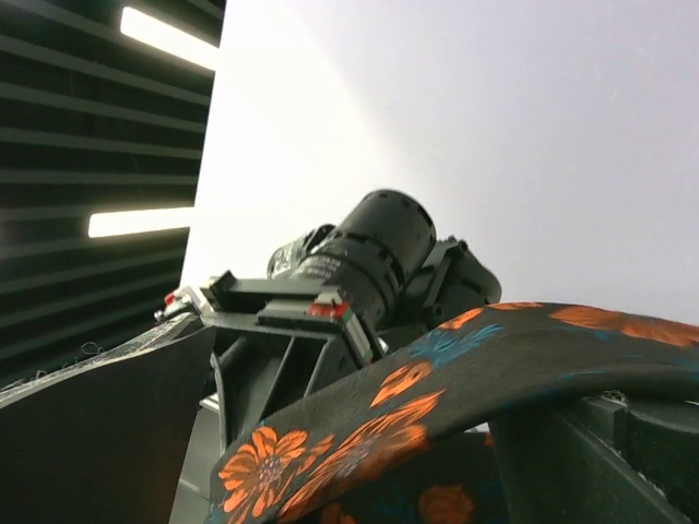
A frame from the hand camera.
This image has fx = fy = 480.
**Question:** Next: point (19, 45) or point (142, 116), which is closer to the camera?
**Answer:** point (19, 45)

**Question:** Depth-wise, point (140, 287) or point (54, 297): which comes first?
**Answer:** point (54, 297)

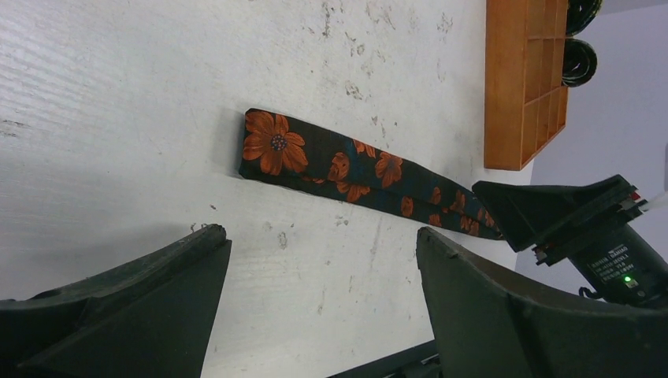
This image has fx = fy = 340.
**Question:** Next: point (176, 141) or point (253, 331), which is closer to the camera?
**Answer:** point (176, 141)

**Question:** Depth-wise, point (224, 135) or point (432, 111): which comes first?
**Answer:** point (224, 135)

